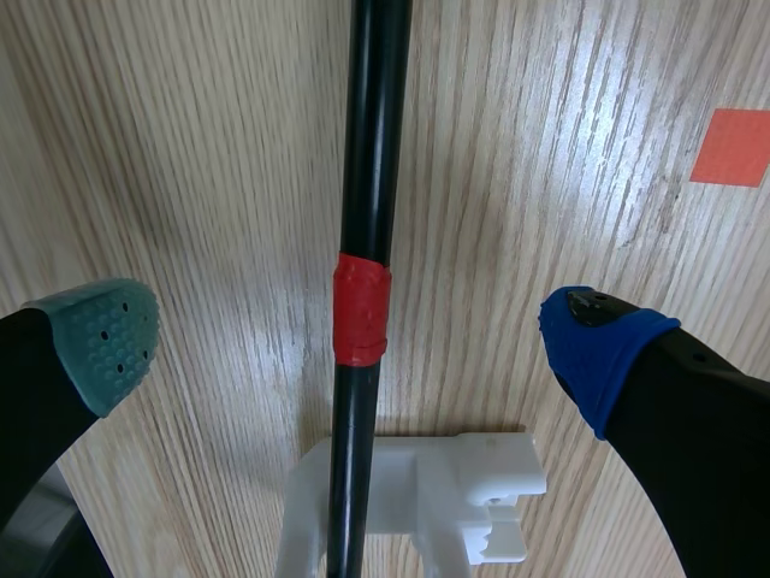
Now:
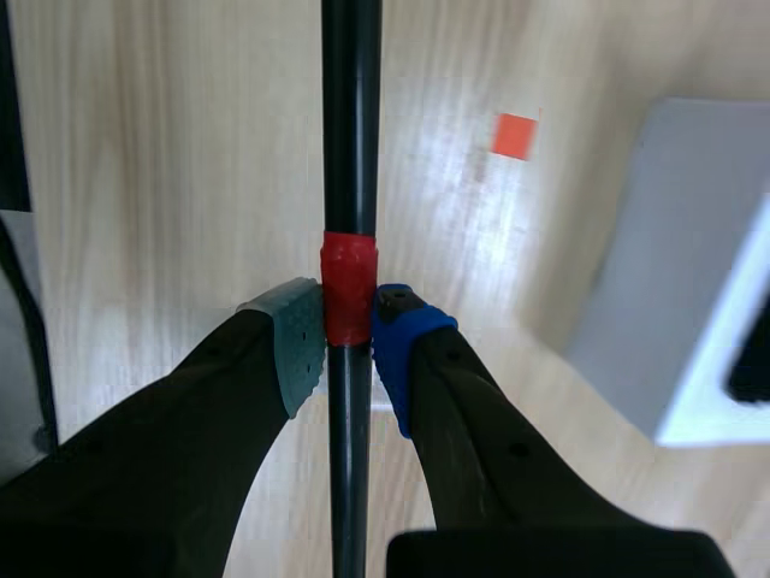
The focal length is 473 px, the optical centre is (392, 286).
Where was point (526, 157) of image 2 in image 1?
[754, 180]
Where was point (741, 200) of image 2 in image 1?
out of view
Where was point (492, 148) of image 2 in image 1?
[693, 175]
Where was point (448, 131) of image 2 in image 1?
[610, 158]
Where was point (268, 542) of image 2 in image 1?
out of view
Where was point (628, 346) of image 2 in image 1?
out of view
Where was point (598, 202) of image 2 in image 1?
out of view
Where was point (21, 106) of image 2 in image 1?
out of view
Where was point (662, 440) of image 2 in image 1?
out of view
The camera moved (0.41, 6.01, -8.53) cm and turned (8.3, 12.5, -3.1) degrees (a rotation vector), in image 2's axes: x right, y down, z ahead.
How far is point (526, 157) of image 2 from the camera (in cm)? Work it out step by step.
Same point in image 1: (754, 180)
Lens distortion: small
With the camera's turn undone = (754, 180) rotated by (-8.3, -12.5, 3.1) degrees = (610, 273)
Parallax in y = 273 - 157 = 116 px
Pixels from centre = 273 - 286 = -13 px
Depth = (focal length * move down - pixels from centre * move ahead) / parallax = (473 * 6.01 - (-13) * (-8.53)) / 116 = (2842.73 - 110.89) / 116 = 2731.84 / 116 = 23.6 cm
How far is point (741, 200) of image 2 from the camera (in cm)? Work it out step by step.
Same point in image 1: out of view, so can't triangulate
Depth by eye: about 18.9 cm
